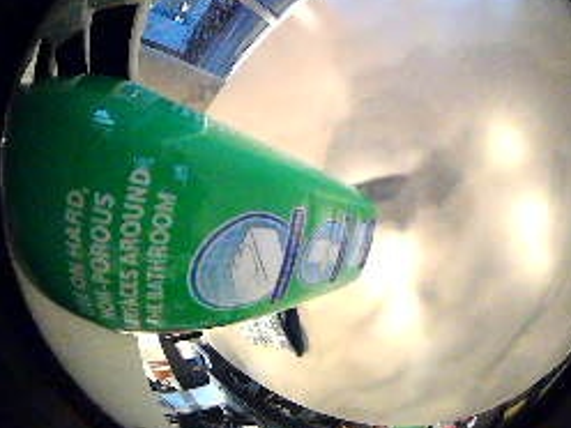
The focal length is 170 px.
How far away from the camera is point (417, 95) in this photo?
124 millimetres

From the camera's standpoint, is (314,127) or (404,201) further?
(314,127)

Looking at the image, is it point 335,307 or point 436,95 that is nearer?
point 436,95

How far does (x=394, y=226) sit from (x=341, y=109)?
16.3 centimetres

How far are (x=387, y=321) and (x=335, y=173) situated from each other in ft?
0.613

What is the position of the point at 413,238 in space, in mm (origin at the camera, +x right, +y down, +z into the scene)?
(122, 29, 144)

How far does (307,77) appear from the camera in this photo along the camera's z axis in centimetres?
23.7

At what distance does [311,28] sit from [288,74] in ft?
0.407

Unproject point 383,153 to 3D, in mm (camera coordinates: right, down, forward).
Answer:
(105, -64, 161)

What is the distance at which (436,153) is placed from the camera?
0.121 metres

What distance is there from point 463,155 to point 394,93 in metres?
0.106

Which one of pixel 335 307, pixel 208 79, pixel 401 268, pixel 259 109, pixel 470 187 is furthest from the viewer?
pixel 208 79

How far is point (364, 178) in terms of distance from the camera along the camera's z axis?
0.179m

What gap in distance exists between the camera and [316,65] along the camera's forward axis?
0.222m

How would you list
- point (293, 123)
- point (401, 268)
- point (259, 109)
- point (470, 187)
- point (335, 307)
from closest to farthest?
point (470, 187) → point (401, 268) → point (335, 307) → point (293, 123) → point (259, 109)

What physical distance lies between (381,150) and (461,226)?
11.5 centimetres

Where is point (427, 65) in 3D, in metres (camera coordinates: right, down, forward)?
(0.157, -0.163, 0.106)

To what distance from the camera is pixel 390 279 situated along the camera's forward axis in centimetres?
16.1

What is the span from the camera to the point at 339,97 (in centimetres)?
19.6

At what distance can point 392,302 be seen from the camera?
15.8 cm

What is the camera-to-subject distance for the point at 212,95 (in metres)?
1.246

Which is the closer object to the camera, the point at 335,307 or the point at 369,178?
the point at 369,178

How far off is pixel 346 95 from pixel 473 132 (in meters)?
0.164
